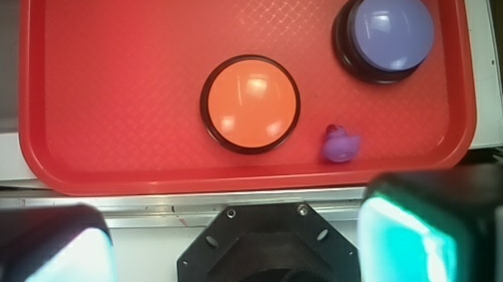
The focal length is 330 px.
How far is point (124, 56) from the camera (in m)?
0.303
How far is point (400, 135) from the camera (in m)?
0.298
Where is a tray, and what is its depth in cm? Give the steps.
Location: (127, 34)
Edges: (21, 36), (465, 19)
Apparent span = √((465 − 21)² + (36 − 19)²) = 444 px
Real span ≈ 40.9 cm
Distance = focal length × real span ÷ apparent span = 330 × 40.9 ÷ 444 = 30.4 cm
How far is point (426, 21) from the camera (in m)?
0.279
